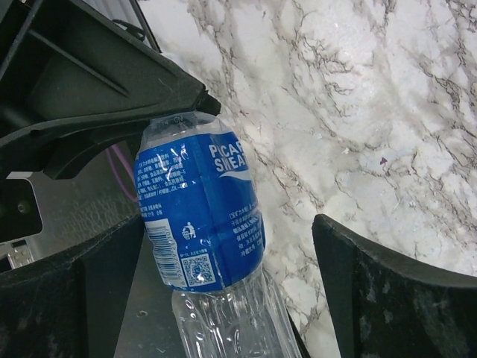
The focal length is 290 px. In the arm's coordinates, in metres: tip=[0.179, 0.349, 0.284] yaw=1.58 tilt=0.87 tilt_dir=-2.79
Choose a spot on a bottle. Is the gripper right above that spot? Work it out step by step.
Bottle: pixel (201, 214)
Going straight down, the gripper lands at: (229, 219)
Offset right in the image ≈ -0.002 m
Offset up in the image ≈ 0.007 m
Image right, in the arm's axes = (cos(yaw), sin(yaw)) = (cos(1.58), sin(1.58)) = (-0.009, 1.000)
Image up, in the arm's axes = (-sin(yaw), cos(yaw)) = (-1.000, -0.009)
Move = offset right × image right + offset up × image up = -0.002 × (-0.009, 1.000) + 0.007 × (-1.000, -0.009) = (-0.007, -0.002) m
Goal = tip + move = (0.179, 0.349) + (-0.007, -0.002) = (0.172, 0.347) m
Length of the move = √((-0.007)² + (-0.002)²) = 0.007 m
Lined up (within 0.02 m)? 0.007 < 0.02, so yes
